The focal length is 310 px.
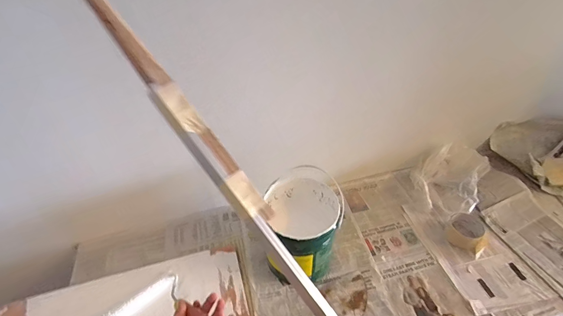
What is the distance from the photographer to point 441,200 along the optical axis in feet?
2.95

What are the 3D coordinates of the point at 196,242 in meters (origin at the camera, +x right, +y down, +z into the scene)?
(-0.234, 0.233, 0.844)

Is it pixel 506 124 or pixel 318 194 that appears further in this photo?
pixel 506 124

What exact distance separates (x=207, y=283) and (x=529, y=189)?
99.4 centimetres

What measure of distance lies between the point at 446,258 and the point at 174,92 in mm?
783

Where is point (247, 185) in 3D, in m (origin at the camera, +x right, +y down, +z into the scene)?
(-0.037, 0.030, 0.337)

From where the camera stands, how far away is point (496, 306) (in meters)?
0.71

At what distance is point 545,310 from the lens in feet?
2.28

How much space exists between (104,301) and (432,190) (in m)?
0.91

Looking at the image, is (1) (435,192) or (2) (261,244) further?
(1) (435,192)

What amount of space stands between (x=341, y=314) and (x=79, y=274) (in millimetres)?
669

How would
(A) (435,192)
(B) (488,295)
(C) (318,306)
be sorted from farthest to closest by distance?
(A) (435,192) > (B) (488,295) > (C) (318,306)

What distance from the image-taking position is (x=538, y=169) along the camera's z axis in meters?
0.94

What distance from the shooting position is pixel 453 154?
96.0cm

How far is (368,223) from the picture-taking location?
2.848 feet

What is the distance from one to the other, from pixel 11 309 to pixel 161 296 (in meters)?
0.35

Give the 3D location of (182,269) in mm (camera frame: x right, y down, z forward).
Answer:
(-248, 280, 762)

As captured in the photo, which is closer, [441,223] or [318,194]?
[318,194]

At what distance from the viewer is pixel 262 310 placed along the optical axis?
0.70 m

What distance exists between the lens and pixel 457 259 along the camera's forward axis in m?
0.79

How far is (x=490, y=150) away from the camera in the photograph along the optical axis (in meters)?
1.04

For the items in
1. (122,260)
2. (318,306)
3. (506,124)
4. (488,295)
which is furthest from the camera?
(506,124)

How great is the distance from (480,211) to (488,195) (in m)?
0.07
